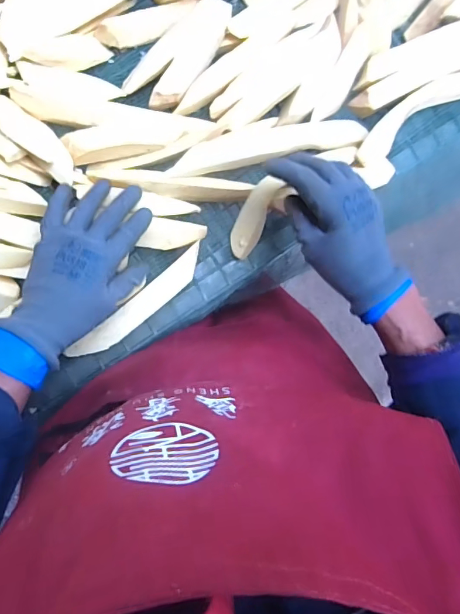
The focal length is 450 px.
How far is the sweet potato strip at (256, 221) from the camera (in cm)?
49.6
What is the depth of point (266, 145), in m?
0.495
